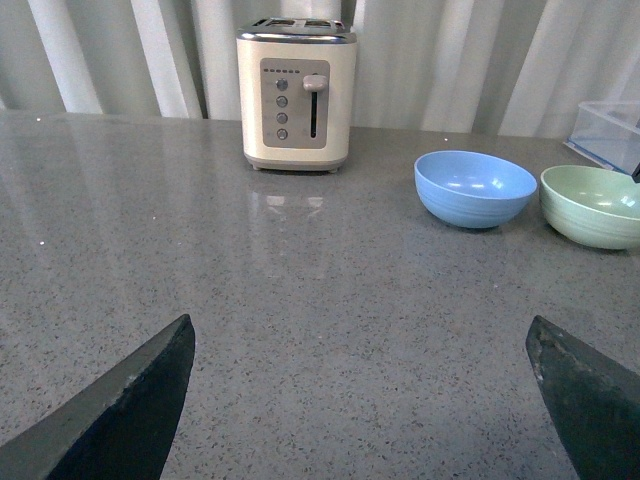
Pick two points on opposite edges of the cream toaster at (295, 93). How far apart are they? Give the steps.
Physical span ≈ 14.3 cm
Opposite edges: (240, 93), (352, 95)
Span in pixels = √((352 - 240)² + (95 - 93)²) = 112 px
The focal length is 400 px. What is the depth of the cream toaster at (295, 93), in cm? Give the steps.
Distance from the camera = focal length · physical span / span in pixels = 400 · 14.3 / 112 = 51.1 cm
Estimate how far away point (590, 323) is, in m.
0.333
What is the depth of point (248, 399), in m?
0.257
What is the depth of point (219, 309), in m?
0.328
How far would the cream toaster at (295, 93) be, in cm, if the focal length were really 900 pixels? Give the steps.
Distance from the camera = focal length · physical span / span in pixels = 900 · 14.3 / 112 = 114.9 cm
